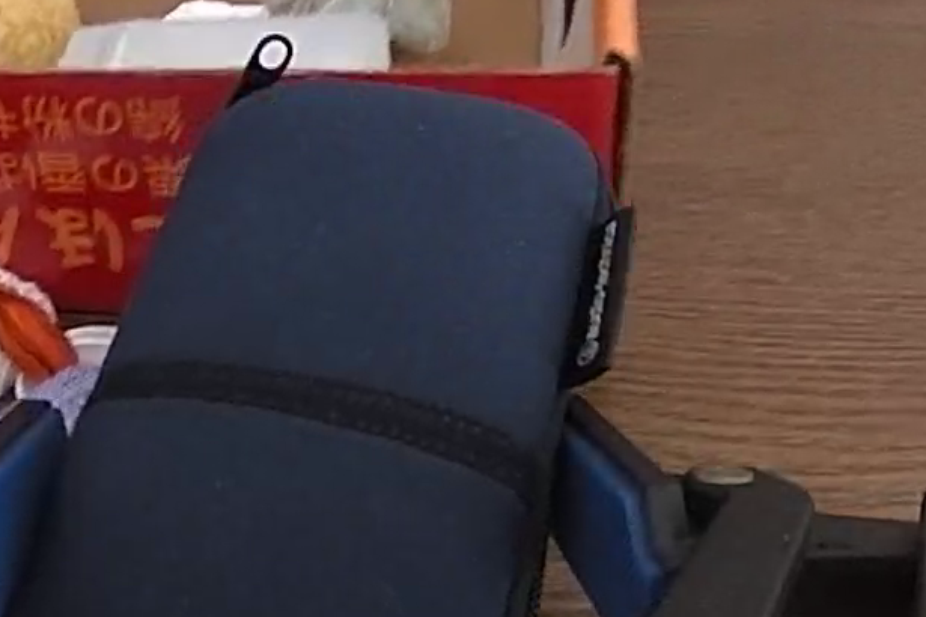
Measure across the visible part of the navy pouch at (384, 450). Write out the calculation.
Physical size ~ 5.2 cm
Opposite edges: (103, 376), (547, 494)
Size in pixels = sqrt((547 - 103)**2 + (494 - 376)**2) = 459 px
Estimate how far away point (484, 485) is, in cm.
11.2
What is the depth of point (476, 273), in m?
0.129
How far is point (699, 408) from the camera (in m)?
0.224
